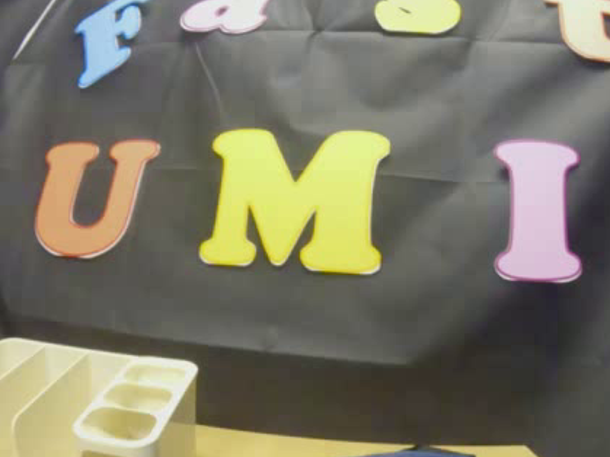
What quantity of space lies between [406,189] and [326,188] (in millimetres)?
152

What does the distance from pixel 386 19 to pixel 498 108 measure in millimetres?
373

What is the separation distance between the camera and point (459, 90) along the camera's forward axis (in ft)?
3.111

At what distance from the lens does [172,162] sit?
1016 mm

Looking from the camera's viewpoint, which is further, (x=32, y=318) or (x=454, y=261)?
(x=32, y=318)

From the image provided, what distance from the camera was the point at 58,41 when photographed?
1216 mm

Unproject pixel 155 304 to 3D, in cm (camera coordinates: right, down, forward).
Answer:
(-30.5, 15.9, 92.4)

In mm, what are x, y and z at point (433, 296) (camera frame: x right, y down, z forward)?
(227, 132, 820)

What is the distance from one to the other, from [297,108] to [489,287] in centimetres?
56.6

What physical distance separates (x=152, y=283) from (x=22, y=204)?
0.466 m

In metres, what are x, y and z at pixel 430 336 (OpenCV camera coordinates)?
(0.221, 0.213, 0.803)

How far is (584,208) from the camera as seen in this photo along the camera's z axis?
78.6cm

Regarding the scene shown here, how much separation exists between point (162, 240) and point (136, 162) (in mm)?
231

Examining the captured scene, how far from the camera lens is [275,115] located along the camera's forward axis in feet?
3.264

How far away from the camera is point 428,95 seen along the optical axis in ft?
3.147

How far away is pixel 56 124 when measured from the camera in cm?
111.3

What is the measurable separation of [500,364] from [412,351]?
0.545 ft

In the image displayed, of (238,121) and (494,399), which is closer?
(494,399)

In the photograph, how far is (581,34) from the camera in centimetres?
90.1

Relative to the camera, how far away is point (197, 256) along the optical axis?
939 mm

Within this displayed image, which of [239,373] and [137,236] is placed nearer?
[239,373]
